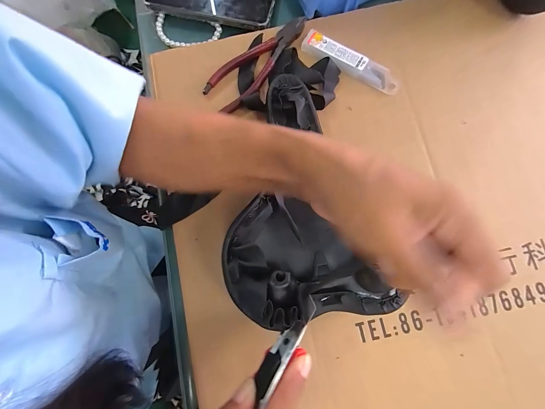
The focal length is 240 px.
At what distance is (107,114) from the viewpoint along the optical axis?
16.7cm

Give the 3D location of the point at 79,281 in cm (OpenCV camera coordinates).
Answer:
(-15.9, 6.3, 20.0)

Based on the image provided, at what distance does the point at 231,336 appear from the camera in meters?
0.249

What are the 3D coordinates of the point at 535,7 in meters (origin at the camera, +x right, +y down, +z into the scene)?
(0.317, -0.237, 0.294)

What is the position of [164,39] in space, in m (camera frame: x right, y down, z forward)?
(-0.142, -0.216, 0.321)

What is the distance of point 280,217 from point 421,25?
11.81 inches

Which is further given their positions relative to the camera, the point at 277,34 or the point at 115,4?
the point at 115,4

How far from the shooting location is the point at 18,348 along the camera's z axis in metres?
0.147

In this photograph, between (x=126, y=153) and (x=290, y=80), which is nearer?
(x=126, y=153)

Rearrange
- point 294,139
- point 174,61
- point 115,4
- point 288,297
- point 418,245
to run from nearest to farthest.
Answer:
point 418,245, point 294,139, point 288,297, point 174,61, point 115,4

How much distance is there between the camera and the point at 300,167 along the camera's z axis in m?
0.154

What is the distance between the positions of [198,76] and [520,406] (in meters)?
0.635

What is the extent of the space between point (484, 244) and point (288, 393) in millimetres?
147

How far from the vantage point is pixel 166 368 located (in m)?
0.402

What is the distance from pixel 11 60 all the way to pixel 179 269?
20.8 cm

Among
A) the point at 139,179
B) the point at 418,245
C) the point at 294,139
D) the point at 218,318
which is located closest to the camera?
the point at 418,245

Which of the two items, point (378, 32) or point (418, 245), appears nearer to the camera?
point (418, 245)

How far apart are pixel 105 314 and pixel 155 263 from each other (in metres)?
0.163

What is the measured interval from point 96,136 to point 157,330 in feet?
0.864

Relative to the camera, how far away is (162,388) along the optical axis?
392 mm

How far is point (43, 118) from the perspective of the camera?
0.148 meters

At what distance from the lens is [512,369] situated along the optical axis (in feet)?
1.180

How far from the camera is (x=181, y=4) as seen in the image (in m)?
0.318
